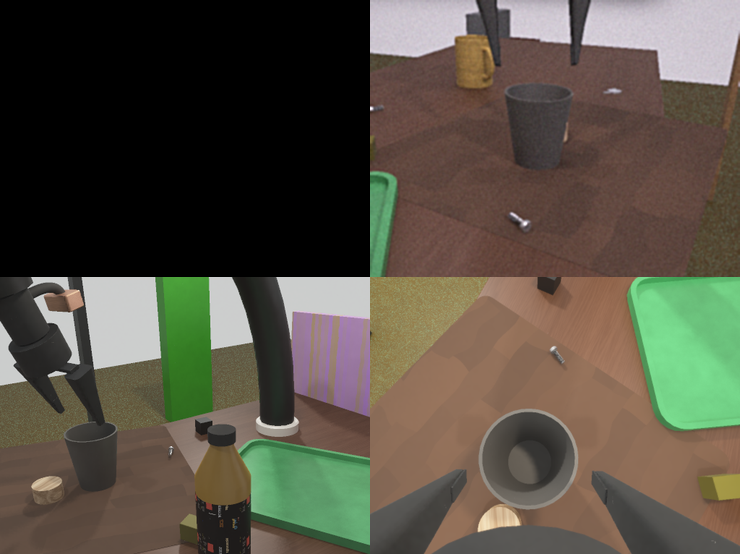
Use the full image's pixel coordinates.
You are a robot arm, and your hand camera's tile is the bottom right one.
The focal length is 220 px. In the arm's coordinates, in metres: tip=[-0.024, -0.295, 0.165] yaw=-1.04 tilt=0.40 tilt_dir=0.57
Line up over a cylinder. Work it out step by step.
Cylinder: at (500, 518)
Spot straight below the gripper: (530, 475)
Gap right in the image ≈ -0.034 m
Gap up in the image ≈ -0.047 m
Image right, in the arm's axes = (cos(yaw), sin(yaw)) = (cos(-1.04), sin(-1.04)) = (0.506, -0.862)
Image up, in the arm's axes = (-sin(yaw), cos(yaw)) = (0.862, 0.506)
Move = gap right × image right + gap up × image up = -0.034 × (0.506, -0.862) + (-0.047) × (0.862, 0.506) = (-0.058, 0.006) m
Target = tip + move = (-0.024, -0.295) + (-0.058, 0.006) = (-0.082, -0.289) m
Length of the move = √((-0.058)² + 0.006²) = 0.058 m
Lined up to begin with (within 0.02 m)? 0.058 ≥ 0.02, so no
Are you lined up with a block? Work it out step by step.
Block: at (723, 486)
Spot straight below the gripper: (530, 475)
Gap right in the image ≈ 0.220 m
Gap up in the image ≈ -0.009 m
Image right, in the arm's axes = (cos(yaw), sin(yaw)) = (cos(-1.04), sin(-1.04)) = (0.506, -0.862)
Image up, in the arm's axes = (-sin(yaw), cos(yaw)) = (0.862, 0.506)
Move = gap right × image right + gap up × image up = 0.220 × (0.506, -0.862) + (-0.009) × (0.862, 0.506) = (0.104, -0.194) m
Target = tip + move = (-0.024, -0.295) + (0.104, -0.194) = (0.080, -0.489) m
Length of the move = √(0.104² + (-0.194)²) = 0.220 m
Lined up (within 0.02 m)? 0.220 ≥ 0.02, so no
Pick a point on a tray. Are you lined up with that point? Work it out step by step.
Tray: at (713, 344)
Spot straight below the gripper: (530, 475)
Gap right in the image ≈ 0.260 m
Gap up in the image ≈ 0.187 m
Image right, in the arm's axes = (cos(yaw), sin(yaw)) = (cos(-1.04), sin(-1.04)) = (0.506, -0.862)
Image up, in the arm's axes = (-sin(yaw), cos(yaw)) = (0.862, 0.506)
Move = gap right × image right + gap up × image up = 0.260 × (0.506, -0.862) + 0.187 × (0.862, 0.506) = (0.293, -0.129) m
Target = tip + move = (-0.024, -0.295) + (0.293, -0.129) = (0.269, -0.424) m
Length of the move = √(0.293² + (-0.129)²) = 0.320 m
Lined up (within 0.02 m)? 0.320 ≥ 0.02, so no
